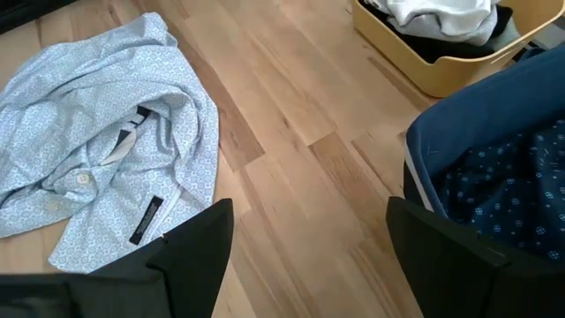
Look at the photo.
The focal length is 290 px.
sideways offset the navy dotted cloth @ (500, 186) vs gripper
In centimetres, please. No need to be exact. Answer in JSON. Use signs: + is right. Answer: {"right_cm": 15}
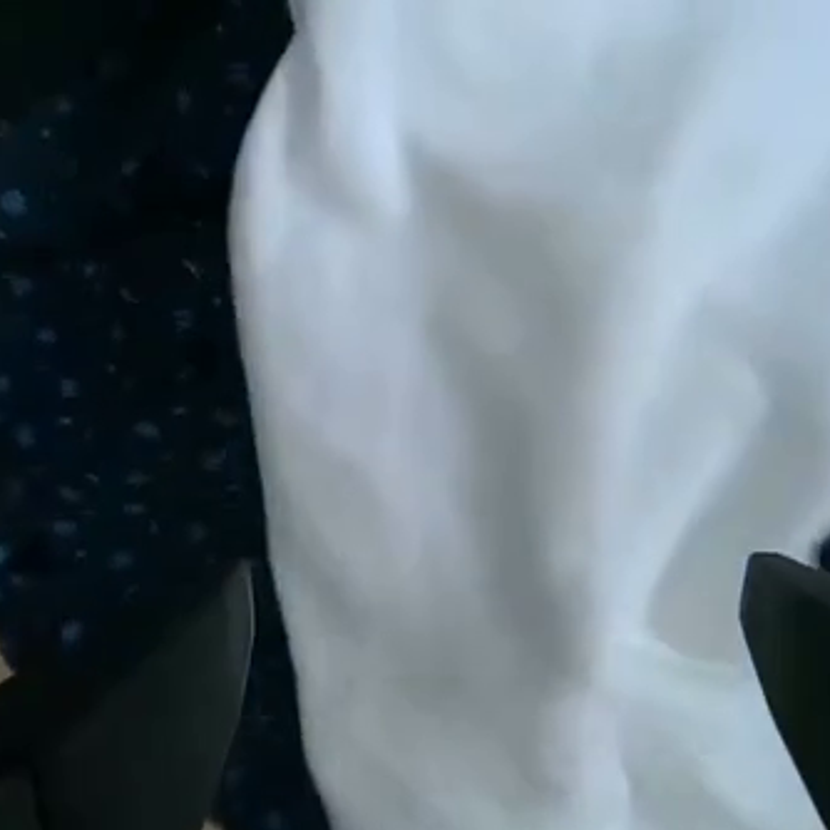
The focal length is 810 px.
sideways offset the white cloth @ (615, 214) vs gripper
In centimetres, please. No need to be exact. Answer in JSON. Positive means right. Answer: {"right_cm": 3}
